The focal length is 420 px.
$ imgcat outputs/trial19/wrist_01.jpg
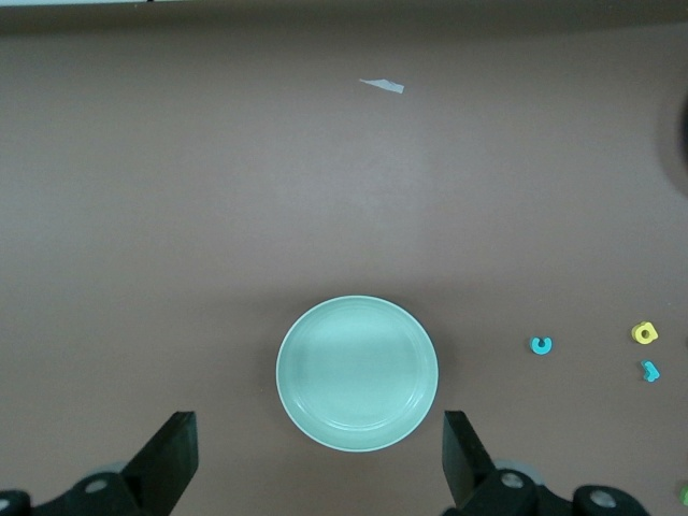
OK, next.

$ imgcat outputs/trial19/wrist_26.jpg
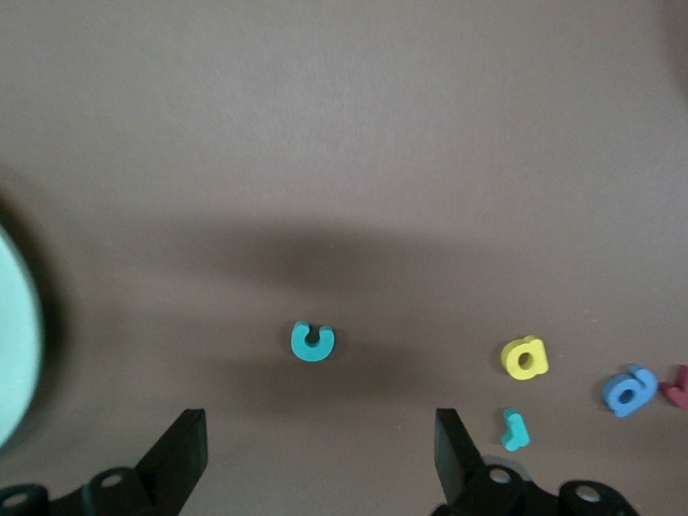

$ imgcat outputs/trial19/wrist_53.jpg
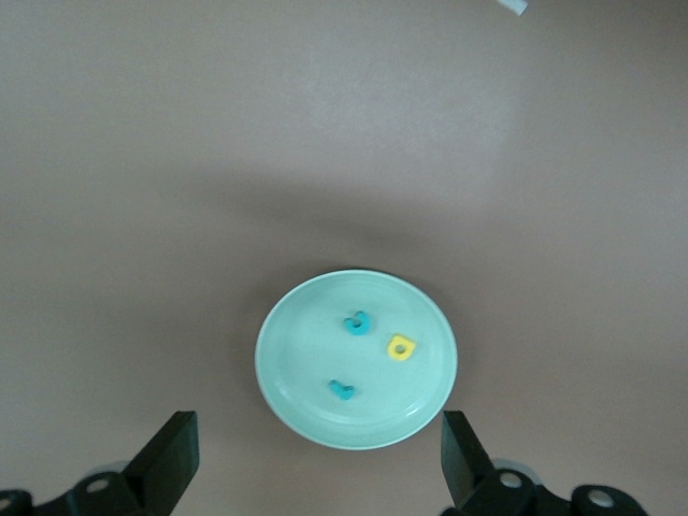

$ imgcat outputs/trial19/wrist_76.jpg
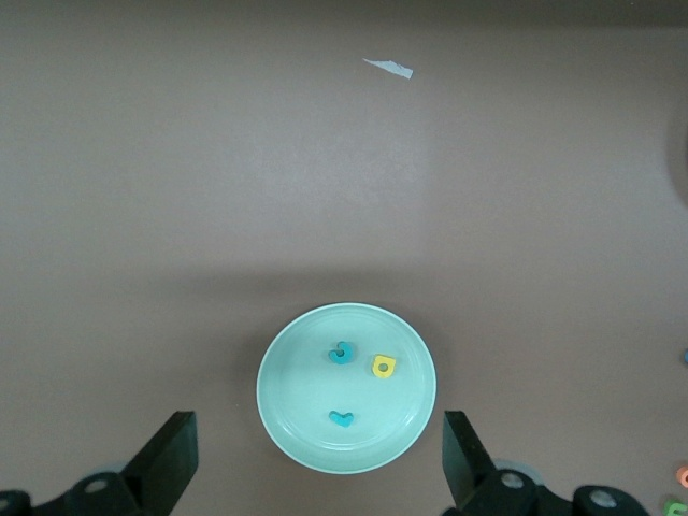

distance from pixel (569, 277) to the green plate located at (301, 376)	334 millimeters
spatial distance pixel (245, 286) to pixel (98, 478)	359 millimeters
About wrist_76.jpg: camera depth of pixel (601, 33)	462 millimeters
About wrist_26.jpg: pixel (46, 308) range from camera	226 millimeters
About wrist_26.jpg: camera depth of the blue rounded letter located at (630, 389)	267 millimeters
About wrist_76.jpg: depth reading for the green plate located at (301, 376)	470 millimeters
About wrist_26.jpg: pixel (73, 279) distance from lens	224 millimeters
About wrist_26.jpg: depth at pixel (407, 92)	220 millimeters
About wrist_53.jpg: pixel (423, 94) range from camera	367 millimeters
